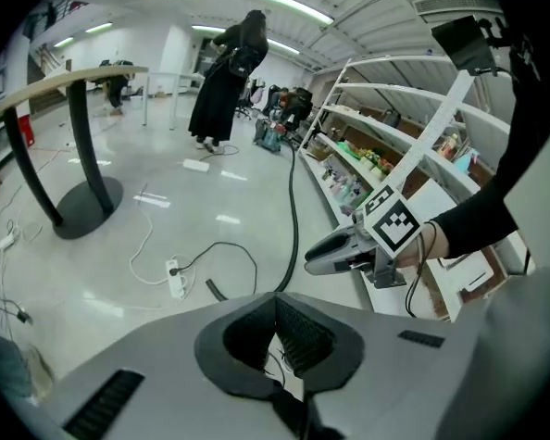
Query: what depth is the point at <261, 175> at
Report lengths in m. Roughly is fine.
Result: 1.5 metres.
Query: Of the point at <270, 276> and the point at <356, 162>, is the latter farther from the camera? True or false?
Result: True.
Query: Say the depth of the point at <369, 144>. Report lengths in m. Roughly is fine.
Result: 1.8 metres.
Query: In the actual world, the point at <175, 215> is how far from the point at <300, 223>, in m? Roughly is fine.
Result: 1.0 metres.
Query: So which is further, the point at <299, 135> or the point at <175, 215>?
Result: The point at <299, 135>.
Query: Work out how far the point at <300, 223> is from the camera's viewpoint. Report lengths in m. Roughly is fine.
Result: 1.2 metres.
